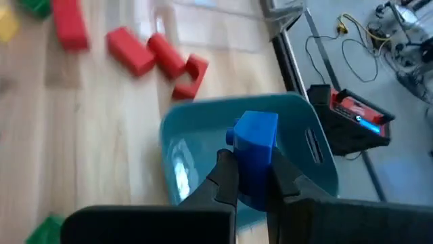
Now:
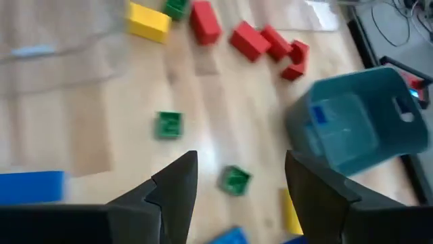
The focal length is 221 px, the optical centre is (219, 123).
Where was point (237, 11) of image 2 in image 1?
[131, 17]
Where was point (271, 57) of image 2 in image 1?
[163, 73]
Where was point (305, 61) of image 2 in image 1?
[201, 81]
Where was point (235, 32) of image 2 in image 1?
[109, 38]
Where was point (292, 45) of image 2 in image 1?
[187, 61]
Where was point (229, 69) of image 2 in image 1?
[99, 82]
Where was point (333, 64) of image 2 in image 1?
[248, 87]
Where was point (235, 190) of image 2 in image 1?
out of view
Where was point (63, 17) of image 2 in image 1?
out of view
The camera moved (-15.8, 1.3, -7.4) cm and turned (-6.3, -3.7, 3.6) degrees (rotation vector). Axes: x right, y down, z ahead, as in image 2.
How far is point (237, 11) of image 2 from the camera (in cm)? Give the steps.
Same point in image 1: (131, 17)
Lens distortion: small
Without the rotation = (131, 17) rotated by (6.3, 3.7, -3.6) degrees = (135, -6)
Shift in x = 135 - 237 = -102 px
Pixels from centre = 135 - 219 = -84 px
Depth = (focal length * move right - pixels from centre * move ahead) / shift = (221 * (-15.8) - (-84) * (-7.4)) / (-102) = (-3491.8 - 621.6) / (-102) = -4113.4 / (-102) = 40.3 cm
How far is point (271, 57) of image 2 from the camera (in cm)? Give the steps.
Same point in image 1: (163, 73)
Lens distortion: small
Without the rotation = (163, 73) rotated by (6.3, 3.7, -3.6) degrees = (173, 51)
Shift in x = 173 - 271 = -98 px
Pixels from centre = 173 - 219 = -46 px
Depth = (focal length * move right - pixels from centre * move ahead) / shift = (221 * (-15.8) - (-46) * (-7.4)) / (-98) = (-3491.8 - 340.4) / (-98) = -3832.2 / (-98) = 39.1 cm
